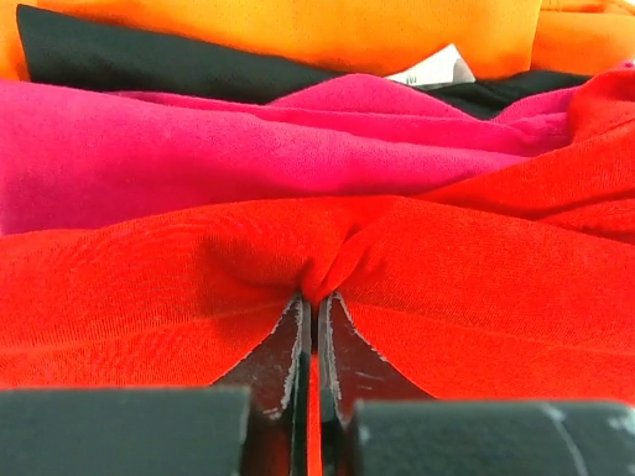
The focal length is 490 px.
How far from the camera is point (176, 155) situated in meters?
0.15

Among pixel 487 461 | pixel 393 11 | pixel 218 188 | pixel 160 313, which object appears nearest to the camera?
pixel 487 461

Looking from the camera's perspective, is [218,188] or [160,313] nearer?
[160,313]

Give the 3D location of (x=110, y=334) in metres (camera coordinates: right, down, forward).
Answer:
(-0.056, 0.026, 0.130)

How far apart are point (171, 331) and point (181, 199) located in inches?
1.71

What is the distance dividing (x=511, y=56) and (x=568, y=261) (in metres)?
0.09

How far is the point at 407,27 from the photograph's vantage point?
17.4cm

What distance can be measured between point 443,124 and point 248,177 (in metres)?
0.07

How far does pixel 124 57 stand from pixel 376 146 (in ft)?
0.30

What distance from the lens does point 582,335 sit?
13.2 cm

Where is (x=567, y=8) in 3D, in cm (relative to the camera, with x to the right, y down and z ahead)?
(9.6, -8.8, 18.4)

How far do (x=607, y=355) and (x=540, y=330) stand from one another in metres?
0.03

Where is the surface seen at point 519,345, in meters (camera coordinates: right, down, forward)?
(0.060, 0.032, 0.143)

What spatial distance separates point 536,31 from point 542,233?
0.09 m

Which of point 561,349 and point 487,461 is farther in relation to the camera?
point 561,349

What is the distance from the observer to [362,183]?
14.7cm

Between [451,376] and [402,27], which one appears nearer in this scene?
[451,376]

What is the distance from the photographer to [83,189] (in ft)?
0.51

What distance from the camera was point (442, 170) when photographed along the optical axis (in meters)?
0.14

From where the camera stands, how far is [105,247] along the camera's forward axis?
12.8 cm

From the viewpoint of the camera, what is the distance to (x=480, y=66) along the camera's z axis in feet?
0.59

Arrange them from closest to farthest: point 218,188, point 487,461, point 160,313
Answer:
point 487,461 < point 160,313 < point 218,188

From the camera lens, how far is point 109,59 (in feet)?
0.54
